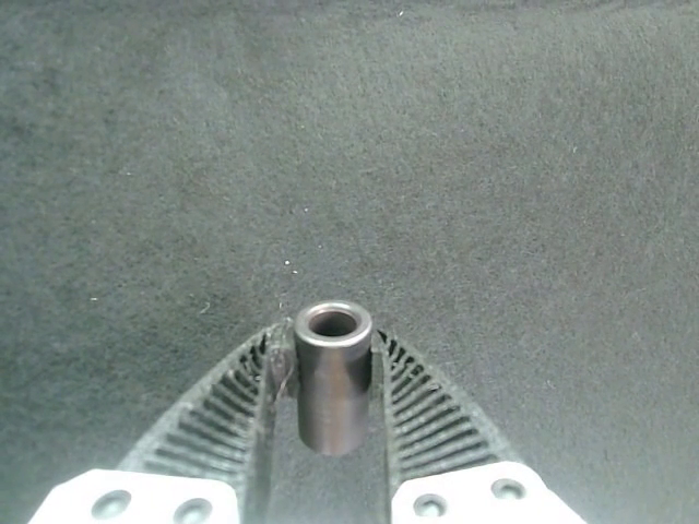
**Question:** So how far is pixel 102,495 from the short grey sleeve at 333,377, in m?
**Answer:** 0.057 meters

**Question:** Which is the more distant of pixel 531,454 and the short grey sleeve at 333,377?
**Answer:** pixel 531,454

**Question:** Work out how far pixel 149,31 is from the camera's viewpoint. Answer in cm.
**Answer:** 17.0 centimeters

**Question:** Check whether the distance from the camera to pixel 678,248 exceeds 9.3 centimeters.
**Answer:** yes

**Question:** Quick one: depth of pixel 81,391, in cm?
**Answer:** 13.7 centimeters

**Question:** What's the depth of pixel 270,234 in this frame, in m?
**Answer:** 0.166 meters

